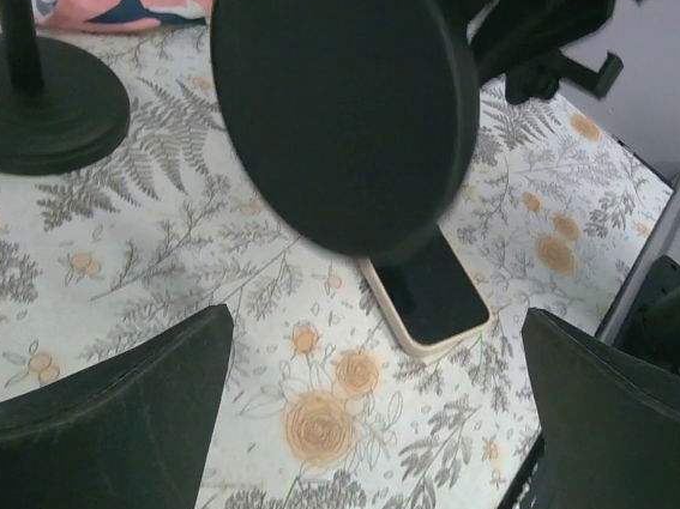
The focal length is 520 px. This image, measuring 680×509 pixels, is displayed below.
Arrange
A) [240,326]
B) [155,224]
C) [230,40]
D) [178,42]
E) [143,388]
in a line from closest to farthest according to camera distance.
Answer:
[143,388], [230,40], [240,326], [155,224], [178,42]

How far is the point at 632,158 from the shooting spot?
0.559m

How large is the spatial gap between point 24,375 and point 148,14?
28.7 cm

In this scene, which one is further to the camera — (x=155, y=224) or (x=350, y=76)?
(x=155, y=224)

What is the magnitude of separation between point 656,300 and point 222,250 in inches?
14.30

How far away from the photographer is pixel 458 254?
1.297 ft

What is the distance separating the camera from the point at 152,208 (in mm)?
336

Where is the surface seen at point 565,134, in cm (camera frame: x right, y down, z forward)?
(24.6, -13.1, 53.9)

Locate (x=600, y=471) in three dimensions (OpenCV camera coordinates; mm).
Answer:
(50, 42, 94)

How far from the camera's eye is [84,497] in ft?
0.265

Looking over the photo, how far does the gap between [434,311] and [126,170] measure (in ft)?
0.726

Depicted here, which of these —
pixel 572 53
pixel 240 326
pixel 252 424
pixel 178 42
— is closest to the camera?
pixel 252 424

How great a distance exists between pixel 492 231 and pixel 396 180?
0.921 feet

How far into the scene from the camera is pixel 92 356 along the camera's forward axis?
0.278 m

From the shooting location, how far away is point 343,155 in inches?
6.89

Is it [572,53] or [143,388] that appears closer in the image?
[143,388]

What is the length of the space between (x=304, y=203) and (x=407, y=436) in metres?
0.172

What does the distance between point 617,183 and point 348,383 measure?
1.275 feet

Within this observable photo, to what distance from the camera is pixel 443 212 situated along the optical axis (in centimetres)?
15.7

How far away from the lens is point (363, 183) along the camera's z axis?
0.569 ft

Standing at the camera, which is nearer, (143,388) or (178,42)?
(143,388)

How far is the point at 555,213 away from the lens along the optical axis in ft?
1.512

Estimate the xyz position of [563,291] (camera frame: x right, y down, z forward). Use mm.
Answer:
(184, 31, 408)
